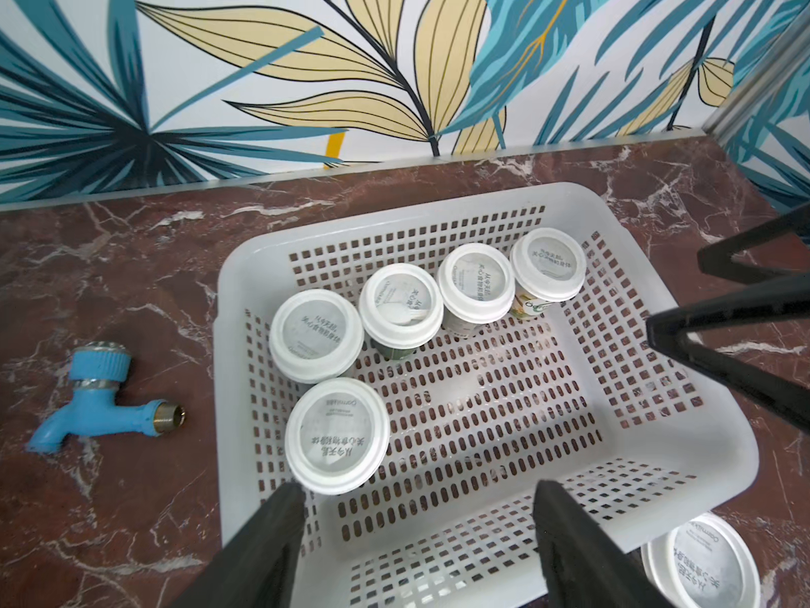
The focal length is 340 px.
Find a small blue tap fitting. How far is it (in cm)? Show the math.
Location: (91, 416)
Edges: (91, 343), (106, 433)
Apparent size = √((106 - 91)² + (433 - 343)²) = 91 px
True size ≈ 7.2 cm
Distance from the camera = focal length · true size / apparent size = 340 · 7.2 / 91 = 26.9 cm
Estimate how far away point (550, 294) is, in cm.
31.2
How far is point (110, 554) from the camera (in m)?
0.259
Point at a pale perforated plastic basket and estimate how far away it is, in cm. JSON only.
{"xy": [545, 399], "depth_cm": 34.4}
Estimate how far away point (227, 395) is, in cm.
21.8
